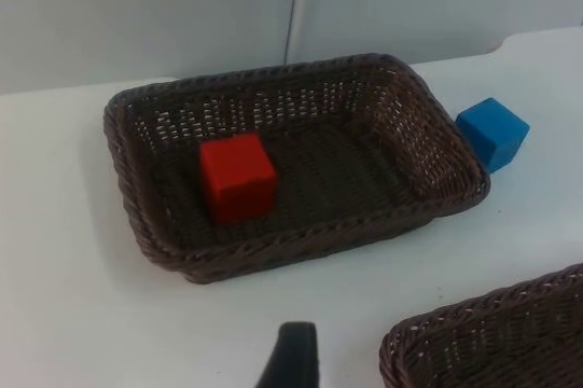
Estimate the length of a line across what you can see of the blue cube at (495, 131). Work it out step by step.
Actual size: about 6.0 cm
Edges: (477, 105), (513, 155)
Size in the image = sqrt((513 - 477)^2 + (155 - 105)^2) = 62 px
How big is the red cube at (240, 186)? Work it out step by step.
Actual size: about 6.7 cm
Edges: (231, 138), (247, 218)
Size in the image = sqrt((247 - 231)^2 + (218 - 138)^2) = 82 px
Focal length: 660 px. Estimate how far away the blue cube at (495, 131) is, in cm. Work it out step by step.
Distance from the camera = focal length * actual size / size in the image = 660 * 6.0 / 62 = 63.9 cm
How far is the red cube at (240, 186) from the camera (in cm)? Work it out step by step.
Distance from the camera = focal length * actual size / size in the image = 660 * 6.7 / 82 = 53.9 cm
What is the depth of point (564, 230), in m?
0.61
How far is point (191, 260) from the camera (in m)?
0.46
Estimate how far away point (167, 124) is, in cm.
58.6
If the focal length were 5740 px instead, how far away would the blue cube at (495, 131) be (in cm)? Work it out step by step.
Distance from the camera = focal length * actual size / size in the image = 5740 * 6.0 / 62 = 555.5 cm
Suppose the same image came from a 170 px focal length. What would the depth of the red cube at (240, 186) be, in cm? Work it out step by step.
Distance from the camera = focal length * actual size / size in the image = 170 * 6.7 / 82 = 13.9 cm
